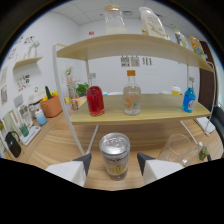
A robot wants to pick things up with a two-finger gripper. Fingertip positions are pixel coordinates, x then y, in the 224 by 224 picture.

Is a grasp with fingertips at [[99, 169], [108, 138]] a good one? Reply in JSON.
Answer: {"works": true}

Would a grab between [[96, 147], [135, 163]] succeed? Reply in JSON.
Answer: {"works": true}

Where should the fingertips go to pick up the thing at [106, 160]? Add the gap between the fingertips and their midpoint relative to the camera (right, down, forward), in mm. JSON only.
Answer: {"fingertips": [[96, 154], [134, 149]], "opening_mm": 74, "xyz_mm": [7, 77, 156]}

